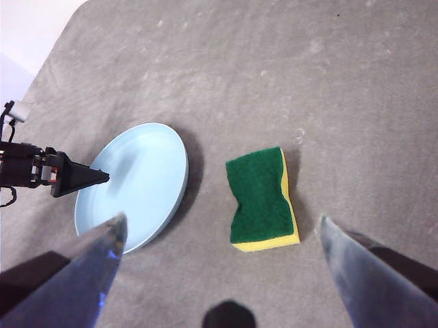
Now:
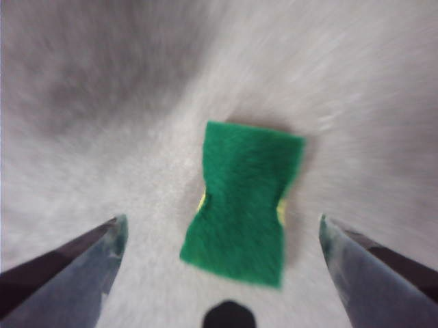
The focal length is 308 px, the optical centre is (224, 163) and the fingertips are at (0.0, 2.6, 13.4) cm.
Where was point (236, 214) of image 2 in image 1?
[255, 202]
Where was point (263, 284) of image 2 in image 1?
[283, 233]
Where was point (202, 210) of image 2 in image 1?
[236, 210]
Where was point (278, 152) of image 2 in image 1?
[269, 158]
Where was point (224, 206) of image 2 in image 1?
[247, 201]
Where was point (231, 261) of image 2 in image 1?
[259, 228]
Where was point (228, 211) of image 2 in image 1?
[250, 203]
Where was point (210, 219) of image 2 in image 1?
[241, 212]
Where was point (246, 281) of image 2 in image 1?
[272, 236]
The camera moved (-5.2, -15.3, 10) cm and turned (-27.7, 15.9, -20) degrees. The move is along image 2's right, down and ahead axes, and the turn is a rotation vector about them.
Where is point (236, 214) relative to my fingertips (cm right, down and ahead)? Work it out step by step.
Match in image 1: (255, 202)
Lens distortion: small
Without the rotation = (255, 202) rotated by (27.7, -15.9, 20) degrees = (180, 43)
Shift in y = 43 - 214 = -171 px
Pixels from centre = 43 - 163 = -120 px
Depth = (focal length * move down - pixels from centre * move ahead) / shift = (308 * (-15.3) - (-120) * 10) / (-171) = (-4712.4 - (-1200)) / (-171) = -3512.4 / (-171) = 20.5 cm
Right of the camera = (x - centre x) * depth / focal length = (236 - 224) * 20.5 / 308 = 0.8 cm
Down from the camera = (y - centre y) * depth / focal length = (214 - 163) * 20.5 / 308 = 3.4 cm
From the fingertips = (right, down, depth) - fingertips = (0.8, 3.4, 20.5) - (0.0, 2.6, 13.4) = (0.8, 0.8, 7.1) cm
If I closed now, would that point be between the fingertips? no
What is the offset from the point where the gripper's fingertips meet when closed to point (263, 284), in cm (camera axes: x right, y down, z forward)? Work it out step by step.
Match in image 1: (283, 233)
Lens distortion: small
Without the rotation = (283, 233) rotated by (27.7, -15.9, 20) degrees = (196, 84)
Shift in y = 84 - 284 = -200 px
Pixels from centre = 84 - 163 = -79 px
Depth = (focal length * move down - pixels from centre * move ahead) / shift = (308 * (-15.3) - (-79) * 10) / (-200) = (-4712.4 - (-790)) / (-200) = -3922.4 / (-200) = 19.6 cm
Right of the camera = (x - centre x) * depth / focal length = (263 - 224) * 19.6 / 308 = 2.5 cm
Down from the camera = (y - centre y) * depth / focal length = (284 - 163) * 19.6 / 308 = 7.7 cm
From the fingertips = (right, down, depth) - fingertips = (2.5, 7.7, 19.6) - (0.0, 2.6, 13.4) = (2.5, 5.1, 6.2) cm
If I closed now, would that point be between the fingertips? no
